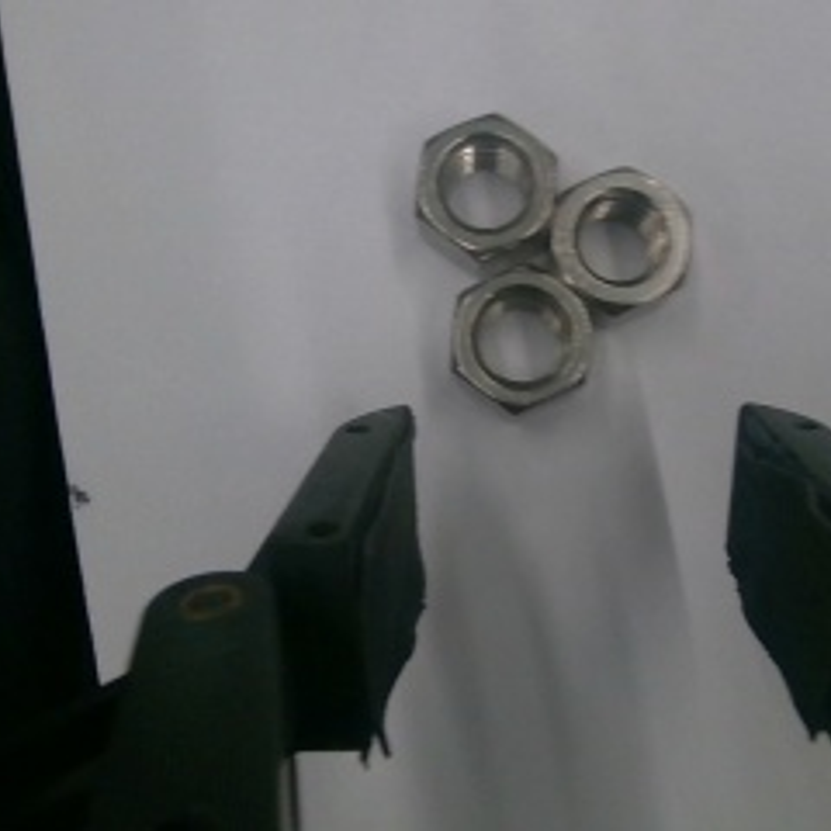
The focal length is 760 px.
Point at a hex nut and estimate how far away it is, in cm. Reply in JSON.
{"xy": [628, 199], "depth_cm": 12.0}
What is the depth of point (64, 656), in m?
0.12
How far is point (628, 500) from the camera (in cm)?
12.4
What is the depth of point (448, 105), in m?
0.12
